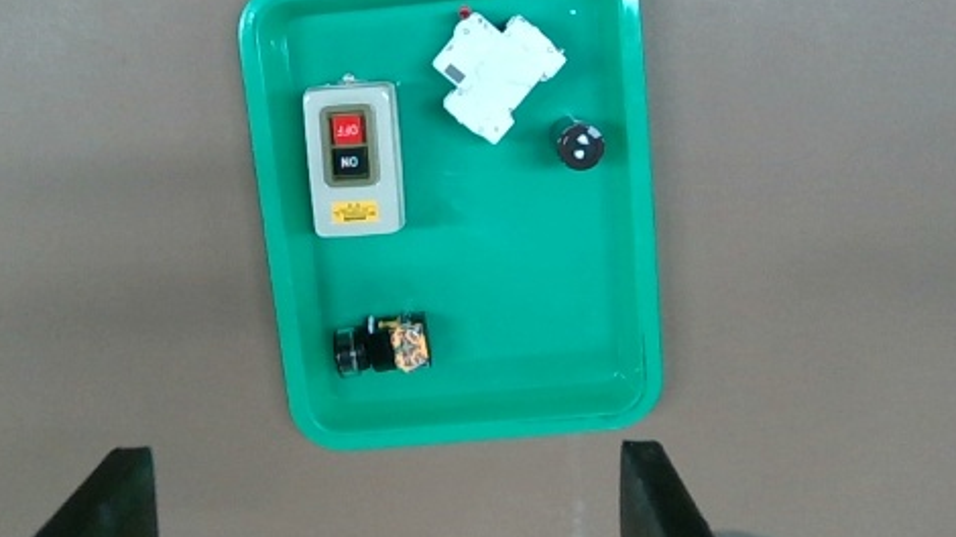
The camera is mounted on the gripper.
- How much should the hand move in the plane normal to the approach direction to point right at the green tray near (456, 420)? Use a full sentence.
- In gripper coordinates, pointing the fingers straight at the green tray near (456, 420) calls for a shift of 2.0 cm to the right and 15.9 cm down.
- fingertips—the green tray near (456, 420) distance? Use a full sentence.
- The separation between the fingertips and the green tray near (456, 420) measures 42.2 cm.
